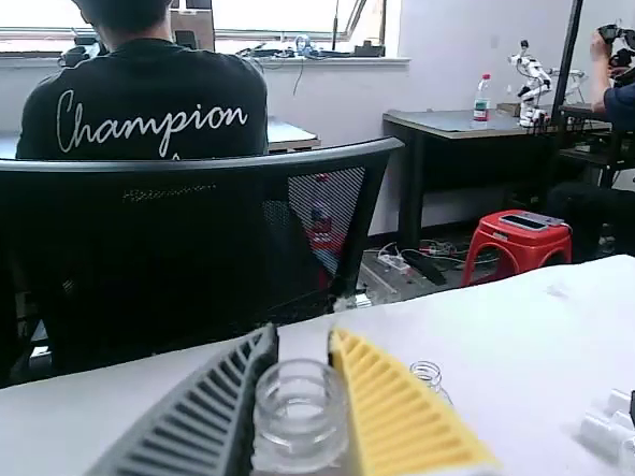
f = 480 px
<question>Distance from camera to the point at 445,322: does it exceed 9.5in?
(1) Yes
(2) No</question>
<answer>(1) Yes</answer>
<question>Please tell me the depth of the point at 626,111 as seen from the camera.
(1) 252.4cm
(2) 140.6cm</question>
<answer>(2) 140.6cm</answer>
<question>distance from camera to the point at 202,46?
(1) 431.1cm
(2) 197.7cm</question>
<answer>(2) 197.7cm</answer>
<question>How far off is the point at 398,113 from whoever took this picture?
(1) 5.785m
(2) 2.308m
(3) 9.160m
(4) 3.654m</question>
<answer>(2) 2.308m</answer>
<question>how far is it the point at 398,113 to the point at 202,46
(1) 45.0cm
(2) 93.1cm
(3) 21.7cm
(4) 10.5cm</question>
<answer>(2) 93.1cm</answer>
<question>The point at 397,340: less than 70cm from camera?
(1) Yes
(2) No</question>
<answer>(1) Yes</answer>
